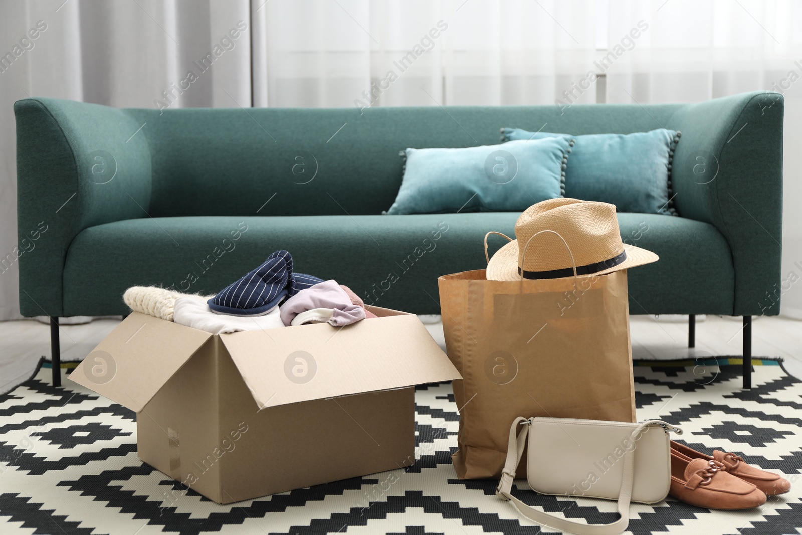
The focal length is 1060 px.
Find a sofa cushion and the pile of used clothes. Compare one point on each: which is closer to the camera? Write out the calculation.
Sofa cushion: pixel (371, 255), depth ≈ 261.5 cm
Pile of used clothes: pixel (255, 301), depth ≈ 200.3 cm
Depths: 200.3 < 261.5
Closer to the camera: pile of used clothes
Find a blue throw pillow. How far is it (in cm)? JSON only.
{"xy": [483, 176], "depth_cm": 294.9}
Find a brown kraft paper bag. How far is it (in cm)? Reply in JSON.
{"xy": [534, 356], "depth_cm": 187.6}
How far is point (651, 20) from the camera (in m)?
3.783
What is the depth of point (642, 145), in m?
2.967
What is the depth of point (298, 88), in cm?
385.4
